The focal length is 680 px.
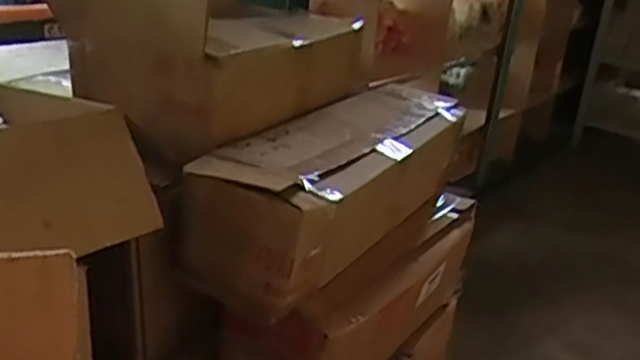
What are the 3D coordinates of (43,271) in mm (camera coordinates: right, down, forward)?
(-137, 45, 336)

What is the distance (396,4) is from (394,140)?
184.6cm

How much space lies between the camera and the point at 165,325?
87.0 centimetres

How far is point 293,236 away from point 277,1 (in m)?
0.930

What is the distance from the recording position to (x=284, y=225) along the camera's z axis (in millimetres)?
751

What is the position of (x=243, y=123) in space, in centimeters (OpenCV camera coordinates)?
(-10.6, -7.9, 93.8)

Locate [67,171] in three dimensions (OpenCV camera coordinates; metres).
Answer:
(-0.241, -0.008, 0.646)

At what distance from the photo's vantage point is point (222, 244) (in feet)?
2.584

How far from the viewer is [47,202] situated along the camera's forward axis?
62.1 centimetres

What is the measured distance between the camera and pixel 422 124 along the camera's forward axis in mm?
1104

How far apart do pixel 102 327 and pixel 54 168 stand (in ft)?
0.983

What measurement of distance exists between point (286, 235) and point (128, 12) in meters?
0.380

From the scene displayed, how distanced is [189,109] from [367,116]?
1.014 ft

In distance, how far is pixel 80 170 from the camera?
65.7 cm

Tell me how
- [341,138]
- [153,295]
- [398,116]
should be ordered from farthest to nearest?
[398,116]
[341,138]
[153,295]

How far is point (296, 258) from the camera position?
0.768m

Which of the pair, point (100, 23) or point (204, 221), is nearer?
point (204, 221)

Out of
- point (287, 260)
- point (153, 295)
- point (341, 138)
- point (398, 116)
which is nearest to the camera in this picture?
point (287, 260)

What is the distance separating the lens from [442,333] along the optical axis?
46.98 inches

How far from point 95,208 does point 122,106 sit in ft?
1.036

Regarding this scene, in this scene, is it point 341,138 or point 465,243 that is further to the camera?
point 465,243

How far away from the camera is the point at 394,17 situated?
2672 mm
